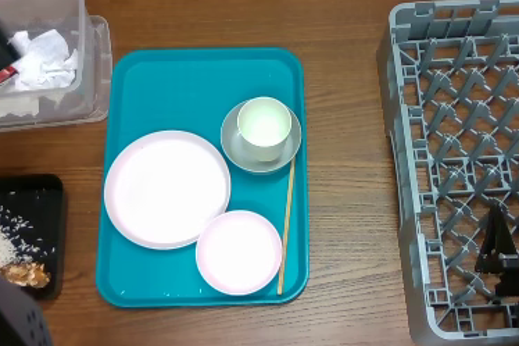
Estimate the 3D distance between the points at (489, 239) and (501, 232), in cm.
3.4
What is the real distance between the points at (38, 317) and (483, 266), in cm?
47.2
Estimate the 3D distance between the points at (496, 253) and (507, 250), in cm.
1.2
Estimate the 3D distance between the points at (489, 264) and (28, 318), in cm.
47.6
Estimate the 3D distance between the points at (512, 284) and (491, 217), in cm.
8.4
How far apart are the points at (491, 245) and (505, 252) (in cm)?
5.2
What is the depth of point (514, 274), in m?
0.687
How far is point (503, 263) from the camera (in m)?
0.680
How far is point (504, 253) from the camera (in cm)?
68.5
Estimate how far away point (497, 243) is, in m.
0.696
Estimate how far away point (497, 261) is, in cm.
68.4
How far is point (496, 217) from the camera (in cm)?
72.4
